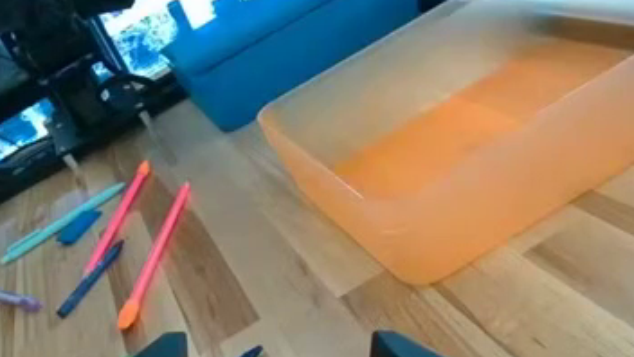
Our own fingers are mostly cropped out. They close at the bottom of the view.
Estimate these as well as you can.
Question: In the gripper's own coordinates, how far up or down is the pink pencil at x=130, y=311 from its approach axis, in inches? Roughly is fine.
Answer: 5 down

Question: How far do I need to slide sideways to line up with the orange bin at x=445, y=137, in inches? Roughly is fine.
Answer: 6 to the right

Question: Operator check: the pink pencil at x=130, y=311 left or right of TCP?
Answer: left

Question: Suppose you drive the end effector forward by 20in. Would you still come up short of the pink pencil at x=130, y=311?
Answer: No.

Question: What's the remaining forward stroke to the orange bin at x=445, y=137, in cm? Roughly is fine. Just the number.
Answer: 33

